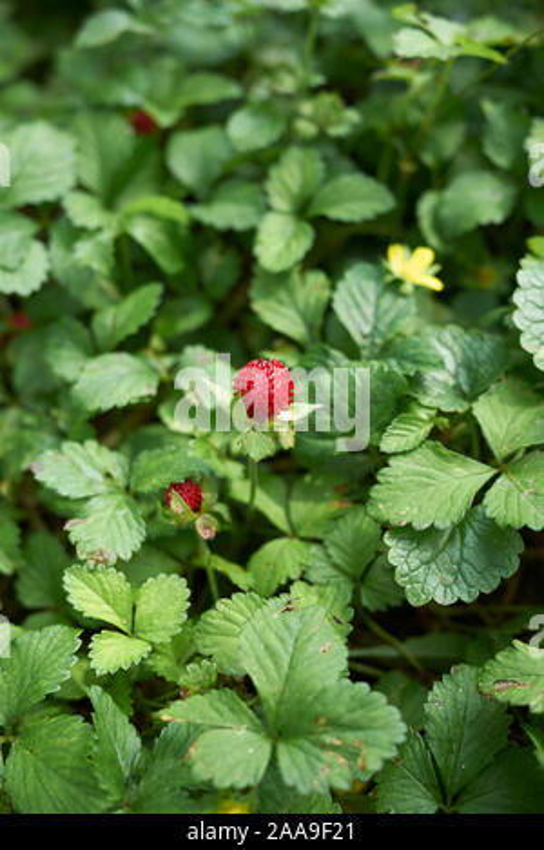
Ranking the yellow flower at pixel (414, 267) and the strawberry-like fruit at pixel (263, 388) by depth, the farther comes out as the yellow flower.
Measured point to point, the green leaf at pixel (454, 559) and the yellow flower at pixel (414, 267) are 7.2 cm apart.
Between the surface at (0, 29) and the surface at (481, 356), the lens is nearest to the surface at (481, 356).
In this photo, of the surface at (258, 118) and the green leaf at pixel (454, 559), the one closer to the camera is the green leaf at pixel (454, 559).
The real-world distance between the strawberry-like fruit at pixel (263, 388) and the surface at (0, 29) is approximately 20.7 cm.
